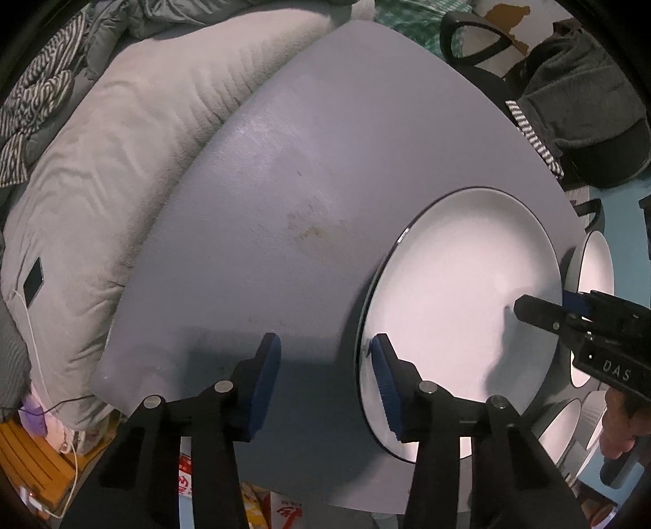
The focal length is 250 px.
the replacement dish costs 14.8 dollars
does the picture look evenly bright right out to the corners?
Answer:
no, some of the corners are dark, as if seen through a wide round lens.
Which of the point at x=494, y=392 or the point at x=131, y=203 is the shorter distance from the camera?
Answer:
The point at x=494, y=392.
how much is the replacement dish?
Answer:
it costs 14.8 dollars.
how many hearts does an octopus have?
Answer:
an octopus has three hearts.
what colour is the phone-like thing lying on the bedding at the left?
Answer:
it's black.
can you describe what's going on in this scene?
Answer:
a dark gripper reaches over a grey table with a large white dish on it, while another gripper comes in from the right with a hand next to it. there's pale bedding on the left, and bowls and a dark cap over on the right.
